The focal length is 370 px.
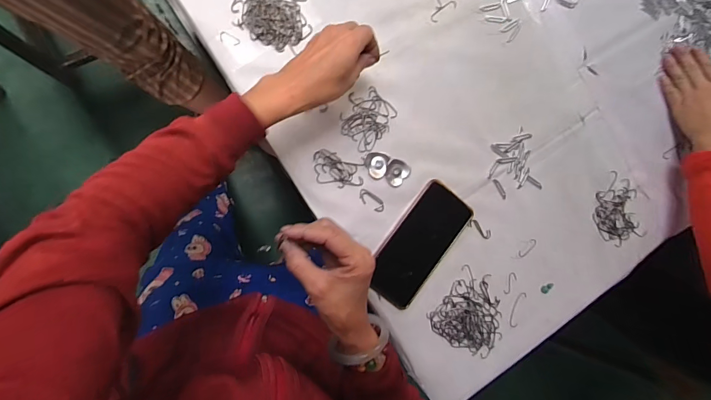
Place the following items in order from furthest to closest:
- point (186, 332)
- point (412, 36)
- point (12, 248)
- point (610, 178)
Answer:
point (610, 178) → point (412, 36) → point (186, 332) → point (12, 248)

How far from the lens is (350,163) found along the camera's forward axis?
480 mm

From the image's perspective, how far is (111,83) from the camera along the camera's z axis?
1098mm

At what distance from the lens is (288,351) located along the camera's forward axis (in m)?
0.431

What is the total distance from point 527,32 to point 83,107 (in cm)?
122.3

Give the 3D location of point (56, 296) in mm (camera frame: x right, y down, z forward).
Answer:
(-172, 55, 211)

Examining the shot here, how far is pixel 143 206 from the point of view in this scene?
11.53 inches

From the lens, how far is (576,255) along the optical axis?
540 millimetres

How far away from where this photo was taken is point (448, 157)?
50.9 centimetres

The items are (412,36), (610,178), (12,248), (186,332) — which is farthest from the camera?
(610,178)

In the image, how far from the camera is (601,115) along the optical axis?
0.546 m

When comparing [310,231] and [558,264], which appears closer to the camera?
[310,231]

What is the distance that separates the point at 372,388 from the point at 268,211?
869 millimetres

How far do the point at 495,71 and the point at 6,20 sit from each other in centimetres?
123.2

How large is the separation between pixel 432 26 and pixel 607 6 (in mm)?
279

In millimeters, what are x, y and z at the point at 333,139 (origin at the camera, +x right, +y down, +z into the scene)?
(-28, -79, 477)

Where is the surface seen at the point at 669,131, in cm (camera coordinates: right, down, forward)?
(47.7, -10.4, 55.7)

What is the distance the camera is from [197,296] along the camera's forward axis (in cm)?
53.3

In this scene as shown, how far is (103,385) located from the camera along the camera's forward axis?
21.7cm

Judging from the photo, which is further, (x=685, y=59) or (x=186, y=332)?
(x=685, y=59)

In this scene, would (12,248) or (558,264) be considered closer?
(12,248)

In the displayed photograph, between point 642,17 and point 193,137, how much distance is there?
0.660m

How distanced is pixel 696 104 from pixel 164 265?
2.770 feet
